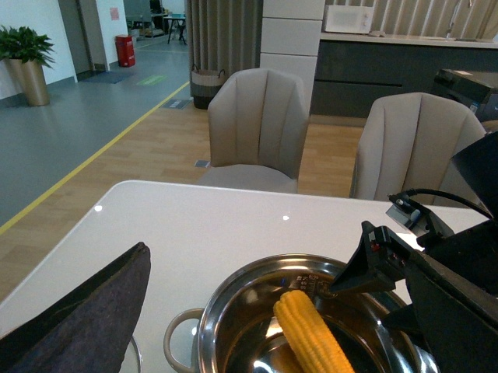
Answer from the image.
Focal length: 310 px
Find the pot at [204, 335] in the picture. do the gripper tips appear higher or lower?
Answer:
higher
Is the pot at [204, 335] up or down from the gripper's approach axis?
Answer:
down
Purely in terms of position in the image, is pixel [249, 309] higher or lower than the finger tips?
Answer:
lower
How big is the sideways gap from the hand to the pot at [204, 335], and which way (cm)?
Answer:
left: 5.4 centimetres
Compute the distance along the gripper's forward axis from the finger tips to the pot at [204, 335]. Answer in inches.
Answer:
5.0 inches
